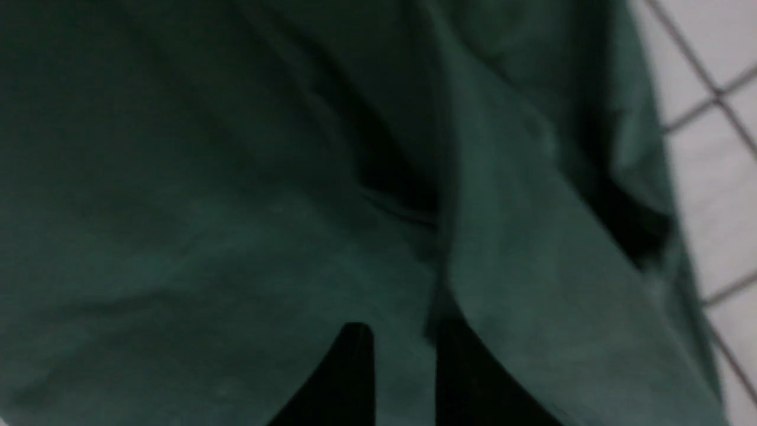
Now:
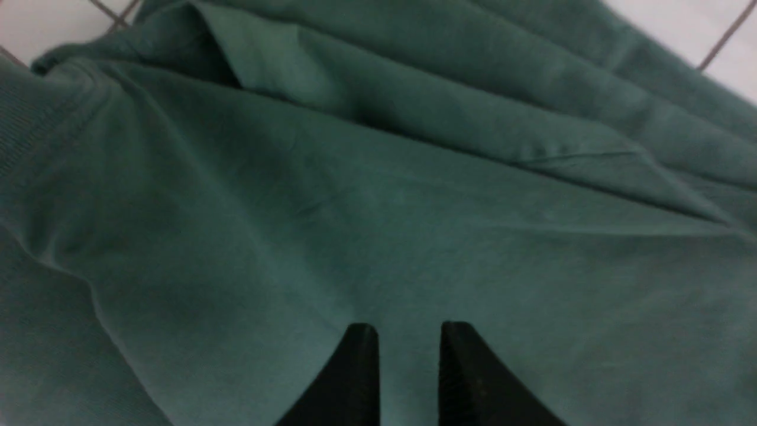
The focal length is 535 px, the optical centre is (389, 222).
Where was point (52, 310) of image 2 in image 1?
out of view
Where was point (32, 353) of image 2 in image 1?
out of view
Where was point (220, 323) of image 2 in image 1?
out of view
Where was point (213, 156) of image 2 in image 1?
out of view
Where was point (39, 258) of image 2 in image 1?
out of view
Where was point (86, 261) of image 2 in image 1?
out of view
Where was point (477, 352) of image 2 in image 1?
on the gripper
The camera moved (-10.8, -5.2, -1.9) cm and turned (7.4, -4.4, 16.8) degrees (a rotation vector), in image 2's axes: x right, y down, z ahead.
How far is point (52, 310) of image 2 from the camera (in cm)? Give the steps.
Match in image 1: out of view, so can't triangulate
Depth by eye ≈ 19.0 cm
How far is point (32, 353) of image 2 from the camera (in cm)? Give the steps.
Match in image 1: out of view, so can't triangulate
Depth by eye ≈ 18.9 cm
